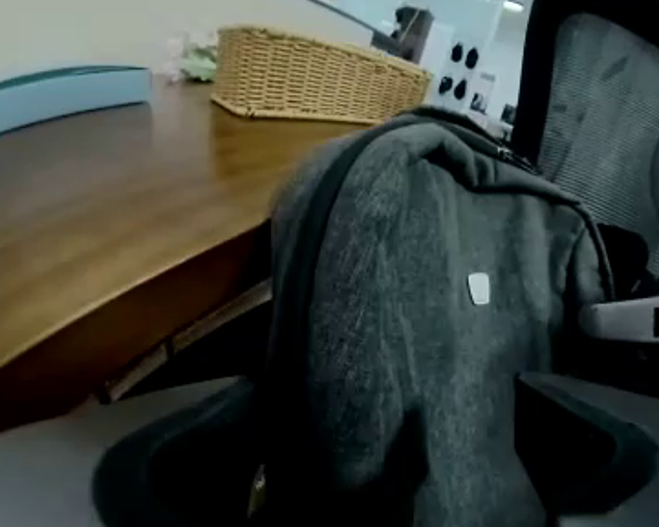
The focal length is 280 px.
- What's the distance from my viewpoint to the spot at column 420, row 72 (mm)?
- Roughly 342 mm from the viewpoint.
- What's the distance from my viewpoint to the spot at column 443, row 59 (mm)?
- Roughly 2602 mm from the viewpoint.
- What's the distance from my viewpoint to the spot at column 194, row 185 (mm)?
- Roughly 138 mm from the viewpoint.
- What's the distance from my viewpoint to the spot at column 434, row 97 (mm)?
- Roughly 2893 mm from the viewpoint.
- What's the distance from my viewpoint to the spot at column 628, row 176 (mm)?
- Roughly 177 mm from the viewpoint.
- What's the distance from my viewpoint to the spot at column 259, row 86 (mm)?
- Roughly 251 mm from the viewpoint.
